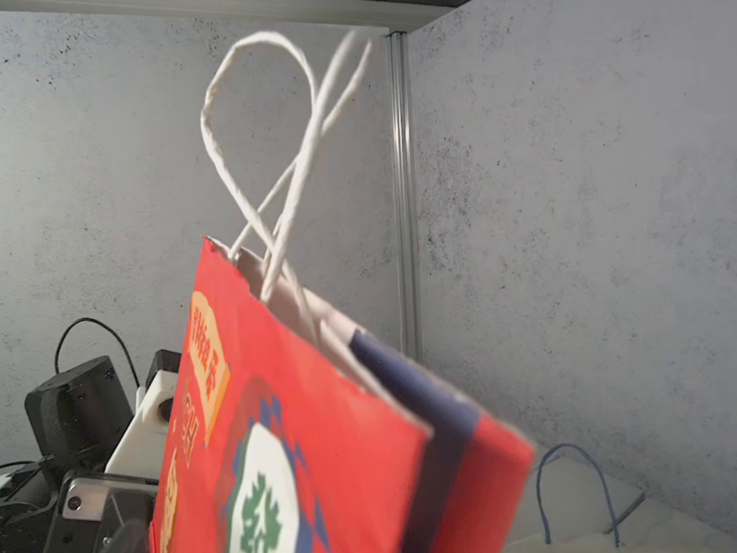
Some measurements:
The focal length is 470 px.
What is the depth value of the paper bag seen at (313, 468)? [centimetres] No need to be exact. Leave out the unit. Answer: 7
how far away is the surface at (271, 456) from the camera in this shot
[centimetres] No need to be exact. Leave out the unit. Answer: 8
Estimate the real-world distance between the surface at (490, 289) and the surface at (271, 456). [centimetres] No need to be exact. Leave out the unit. Answer: 79
What is the distance between the paper bag seen at (313, 468) and the surface at (562, 339), measured point to point? [centimetres] No need to be exact. Leave out the unit. Answer: 75
At what distance from the camera does the surface at (621, 28) appear? [centimetres] No need to be exact. Leave out the unit. Answer: 64
